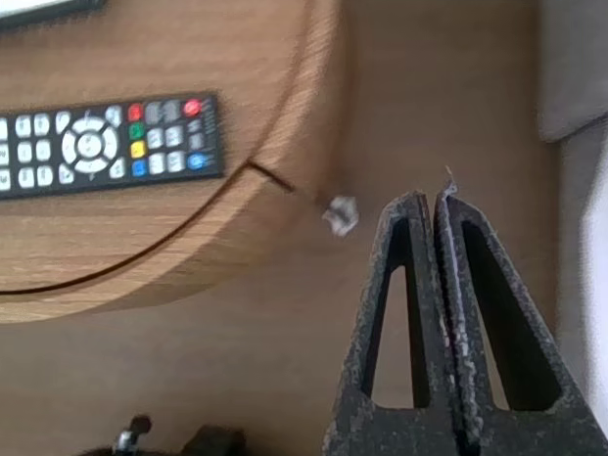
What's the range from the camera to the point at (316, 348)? about 91.4 centimetres
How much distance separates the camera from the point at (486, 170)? about 90.8 centimetres
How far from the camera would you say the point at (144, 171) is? about 39.5 centimetres
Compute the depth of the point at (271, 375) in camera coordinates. about 92.1 centimetres
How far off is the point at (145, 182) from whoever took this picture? about 39.6 centimetres
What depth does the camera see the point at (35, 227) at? about 41.1 centimetres
